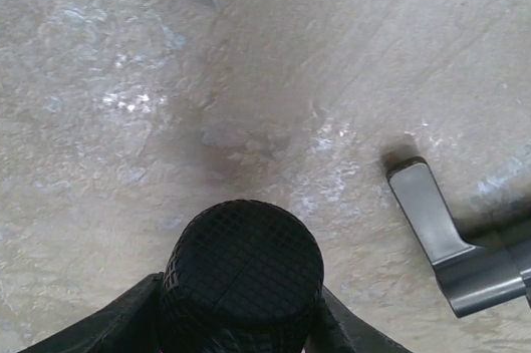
Could you work out how far sideways the hand needs to shift to line up with the grey metal L-shaped bar @ <519, 255>? [inches] Roughly is fine. Say it as you would aloud.
right four inches
